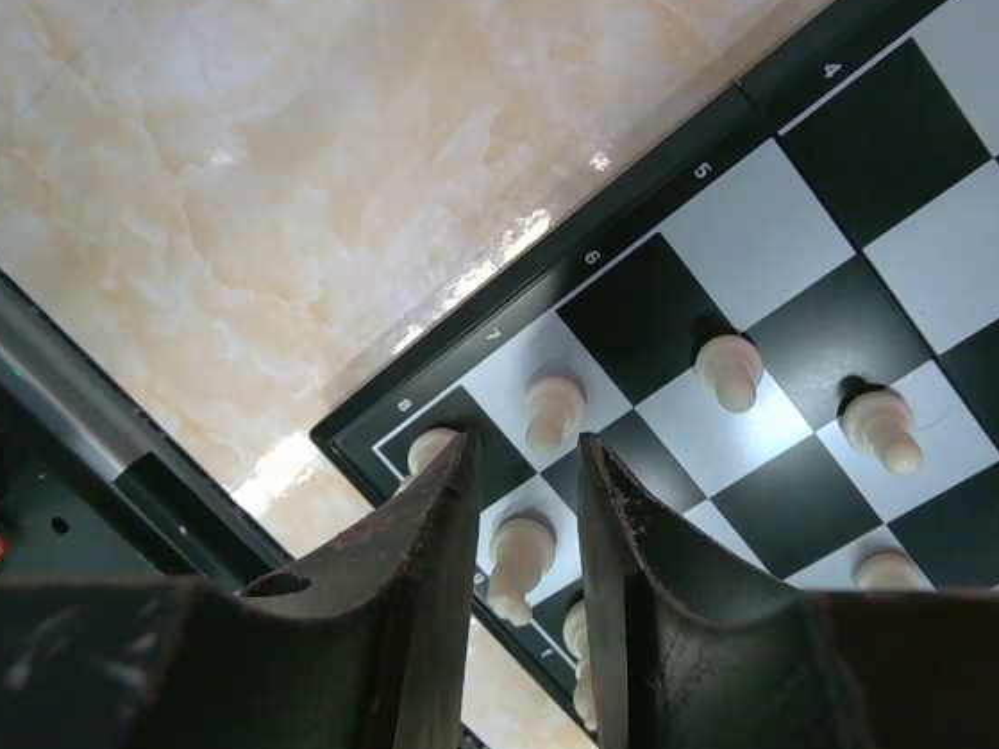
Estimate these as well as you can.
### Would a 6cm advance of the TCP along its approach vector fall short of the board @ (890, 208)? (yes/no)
no

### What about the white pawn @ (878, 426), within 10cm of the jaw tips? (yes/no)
yes

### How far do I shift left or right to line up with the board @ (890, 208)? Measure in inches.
right 3.1

